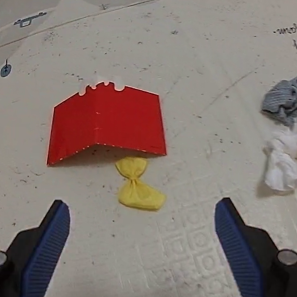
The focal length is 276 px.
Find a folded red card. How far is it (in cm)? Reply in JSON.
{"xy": [107, 127], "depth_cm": 29.0}
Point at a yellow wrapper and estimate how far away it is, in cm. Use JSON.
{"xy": [140, 187], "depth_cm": 28.3}
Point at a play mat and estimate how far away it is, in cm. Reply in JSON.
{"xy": [184, 293], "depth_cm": 22.5}
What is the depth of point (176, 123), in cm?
33.0
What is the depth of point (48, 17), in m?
0.491
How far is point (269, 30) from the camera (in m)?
0.413
